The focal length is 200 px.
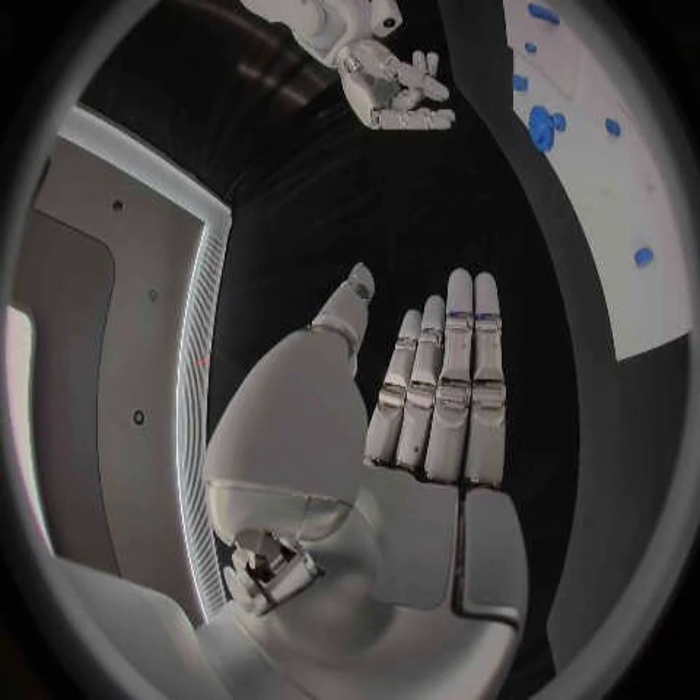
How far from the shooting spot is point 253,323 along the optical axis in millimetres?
1006

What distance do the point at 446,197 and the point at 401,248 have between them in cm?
27.8

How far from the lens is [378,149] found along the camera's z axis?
0.893 metres

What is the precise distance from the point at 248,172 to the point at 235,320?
1.118 m

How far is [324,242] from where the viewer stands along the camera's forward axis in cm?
90.8

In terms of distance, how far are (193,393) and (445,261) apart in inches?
58.25

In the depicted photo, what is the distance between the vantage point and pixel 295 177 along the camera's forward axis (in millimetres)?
1164

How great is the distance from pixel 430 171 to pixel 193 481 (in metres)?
1.899

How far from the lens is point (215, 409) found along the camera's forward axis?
1027 millimetres

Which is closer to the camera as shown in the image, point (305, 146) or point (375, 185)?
point (375, 185)

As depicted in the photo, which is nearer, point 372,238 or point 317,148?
point 372,238

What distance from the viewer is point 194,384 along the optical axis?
1026 mm

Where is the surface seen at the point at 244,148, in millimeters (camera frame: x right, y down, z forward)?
(-901, -1333, 1141)

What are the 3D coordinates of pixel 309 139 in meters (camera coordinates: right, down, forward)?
(-0.354, -1.359, 1.215)

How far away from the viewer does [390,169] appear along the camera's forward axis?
830 millimetres

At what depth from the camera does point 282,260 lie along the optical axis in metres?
1.009

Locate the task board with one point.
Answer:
(613,191)

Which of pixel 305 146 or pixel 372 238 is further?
pixel 305 146
